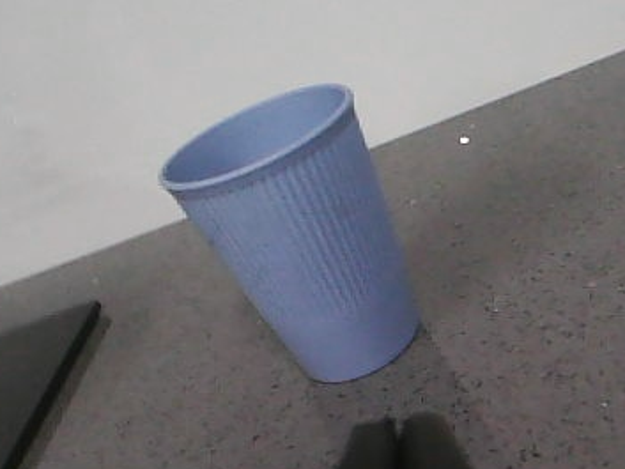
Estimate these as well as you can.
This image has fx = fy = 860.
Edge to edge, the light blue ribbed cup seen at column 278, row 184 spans 7 centimetres.
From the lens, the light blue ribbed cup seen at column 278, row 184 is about 31 centimetres away.
